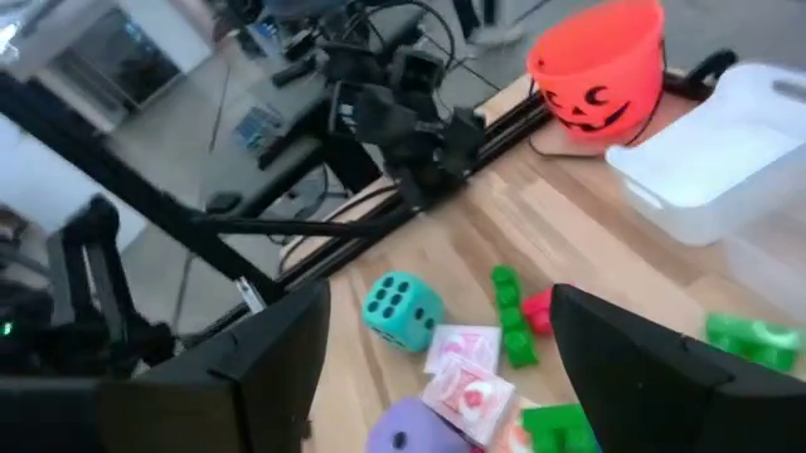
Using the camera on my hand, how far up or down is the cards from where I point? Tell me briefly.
The cards is 26.0 cm down.
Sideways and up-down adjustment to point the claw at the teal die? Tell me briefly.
Move 1.3 cm left and 21.8 cm down.
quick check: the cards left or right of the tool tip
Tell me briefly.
Right for the cards.
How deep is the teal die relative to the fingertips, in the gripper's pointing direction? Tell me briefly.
Roughly 34.8 cm ahead of the tips.
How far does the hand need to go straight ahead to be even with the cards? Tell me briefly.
About 27.4 cm.
